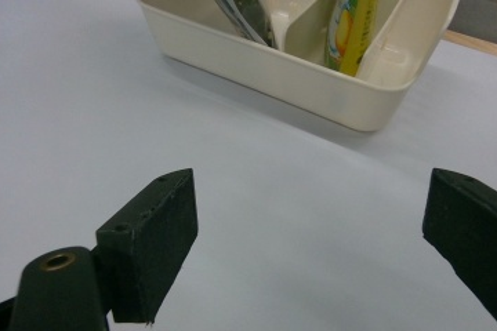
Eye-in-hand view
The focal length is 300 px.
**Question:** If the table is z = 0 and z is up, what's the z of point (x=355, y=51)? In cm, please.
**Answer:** 6.2

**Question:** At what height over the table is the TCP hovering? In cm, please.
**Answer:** 6.9

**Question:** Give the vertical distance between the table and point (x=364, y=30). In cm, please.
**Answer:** 7.4

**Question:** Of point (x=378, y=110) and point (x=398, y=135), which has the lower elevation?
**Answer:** point (x=398, y=135)

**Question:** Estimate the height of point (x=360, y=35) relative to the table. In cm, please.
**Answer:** 7.1

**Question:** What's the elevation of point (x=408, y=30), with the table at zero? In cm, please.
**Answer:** 2.8

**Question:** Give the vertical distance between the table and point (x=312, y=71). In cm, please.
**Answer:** 4.6

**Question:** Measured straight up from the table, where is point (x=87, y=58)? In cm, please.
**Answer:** 0.0

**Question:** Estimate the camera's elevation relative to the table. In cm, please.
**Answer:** 16.3

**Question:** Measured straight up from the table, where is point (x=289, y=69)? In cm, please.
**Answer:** 4.1

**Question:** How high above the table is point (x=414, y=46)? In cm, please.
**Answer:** 1.8

